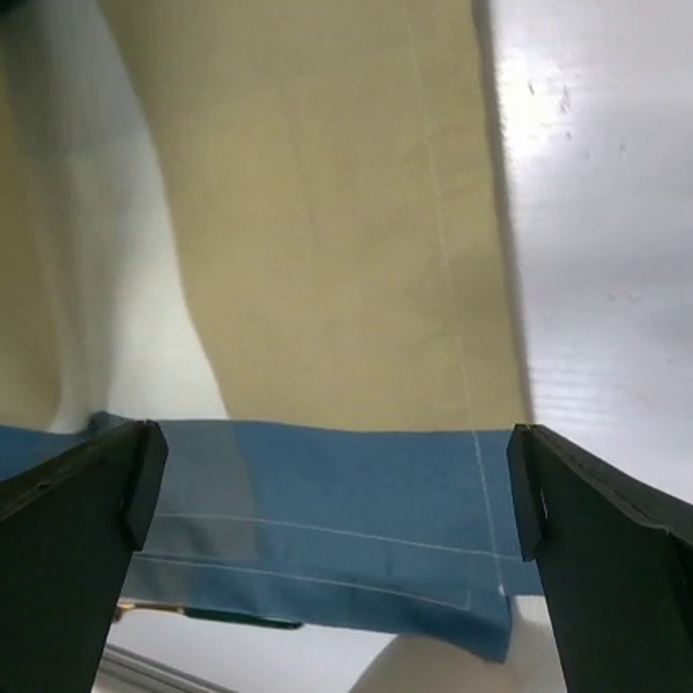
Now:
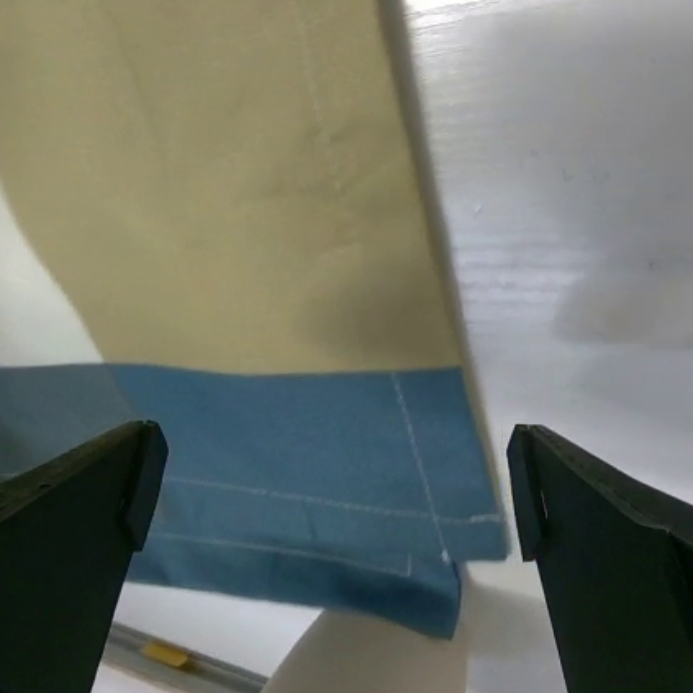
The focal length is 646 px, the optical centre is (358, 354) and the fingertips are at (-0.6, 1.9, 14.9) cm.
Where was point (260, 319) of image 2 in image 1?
[371, 388]
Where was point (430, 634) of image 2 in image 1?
[485, 658]
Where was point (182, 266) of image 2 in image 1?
[316, 345]
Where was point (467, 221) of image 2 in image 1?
[540, 323]
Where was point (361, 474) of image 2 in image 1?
[436, 517]
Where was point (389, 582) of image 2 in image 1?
[451, 613]
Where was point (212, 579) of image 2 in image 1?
[297, 610]
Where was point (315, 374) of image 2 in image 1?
[408, 432]
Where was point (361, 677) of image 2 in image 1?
[429, 686]
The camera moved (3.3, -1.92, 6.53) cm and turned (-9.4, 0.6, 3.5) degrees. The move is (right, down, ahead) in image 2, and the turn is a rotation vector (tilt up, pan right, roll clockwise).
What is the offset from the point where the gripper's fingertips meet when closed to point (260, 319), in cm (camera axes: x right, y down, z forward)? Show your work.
In image 1: (371, 388)
Lens distortion: small
Corrected for the turn = (371, 388) rotated by (9.4, -0.6, -3.5) degrees = (363, 281)
Disparity in x = 363 - 260 = 103 px
Pixels from centre = 363 - 358 = 5 px
Depth = (focal length * move right - pixels from centre * move ahead) / disparity = (646 * 3.3 - 5 * 6.53) / 103 = (2131.8 - 32.65) / 103 = 2099.15 / 103 = 20.4 cm
Right of the camera = (x - centre x) * depth / focal length = (260 - 358) * 20.4 / 646 = -3.1 cm
Down from the camera = (y - centre y) * depth / focal length = (319 - 354) * 20.4 / 646 = -1.1 cm
From the fingertips = (right, down, depth) - fingertips = (-3.1, -1.1, 20.4) - (-0.6, 1.9, 14.9) = (-2.5, -3.0, 5.5) cm
Would closing now pinch that exact spot? no
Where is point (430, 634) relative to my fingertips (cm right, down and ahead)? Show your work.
In image 1: (485, 658)
Lens distortion: small
Corrected for the turn = (485, 658) rotated by (9.4, -0.6, -3.5) degrees = (485, 529)
Disparity in y = 529 - 634 = -105 px
Pixels from centre = 529 - 354 = 175 px
Depth = (focal length * move down - pixels from centre * move ahead) / disparity = (646 * (-1.92) - 175 * 6.53) / (-105) = (-1240.32 - 1142.75) / (-105) = -2383.07 / (-105) = 22.7 cm
Right of the camera ~ 2.5 cm
Down from the camera ~ 10.0 cm
From the fingertips = (right, down, depth) - fingertips = (2.5, 10.0, 22.7) - (-0.6, 1.9, 14.9) = (3.1, 8.1, 7.8) cm
Would closing now pinch that exact spot? no
